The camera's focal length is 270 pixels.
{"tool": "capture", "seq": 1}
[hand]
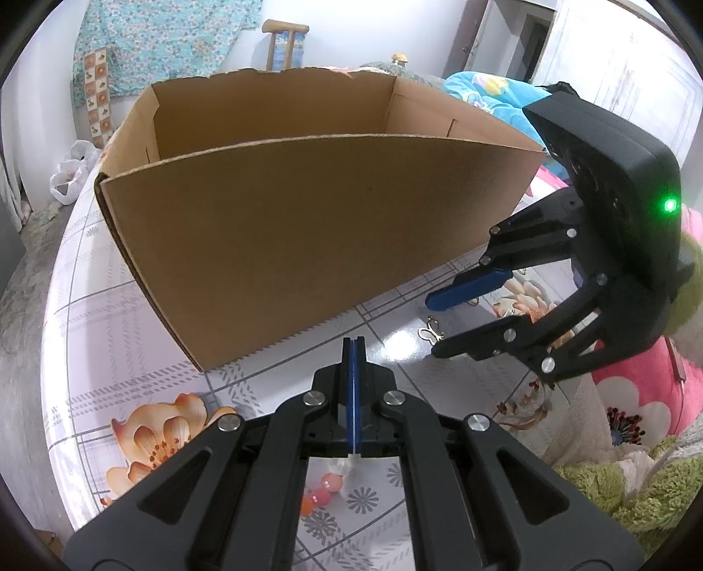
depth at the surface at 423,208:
5 in.
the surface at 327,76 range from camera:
9 in.
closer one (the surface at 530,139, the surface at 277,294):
The surface at 277,294.
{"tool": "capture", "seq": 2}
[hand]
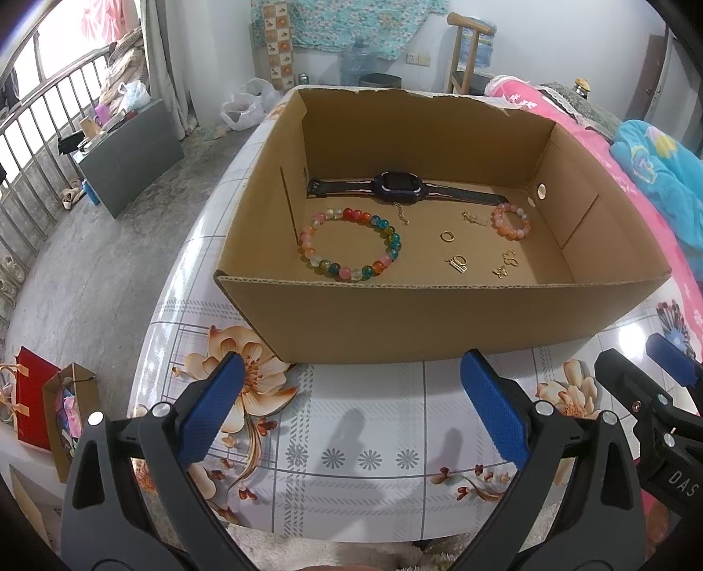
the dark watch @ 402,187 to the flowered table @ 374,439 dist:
9 in.
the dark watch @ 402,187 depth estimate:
11 in.
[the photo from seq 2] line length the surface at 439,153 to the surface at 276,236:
8 in.
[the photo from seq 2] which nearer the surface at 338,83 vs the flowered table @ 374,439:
The flowered table @ 374,439.
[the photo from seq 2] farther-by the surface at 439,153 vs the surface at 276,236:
4 in.
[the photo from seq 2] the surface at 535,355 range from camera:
7 in.
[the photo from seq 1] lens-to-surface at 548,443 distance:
5 in.
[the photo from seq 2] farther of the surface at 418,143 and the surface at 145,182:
The surface at 145,182.
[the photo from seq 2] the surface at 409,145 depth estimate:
10 in.
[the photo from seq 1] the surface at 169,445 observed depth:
4 in.
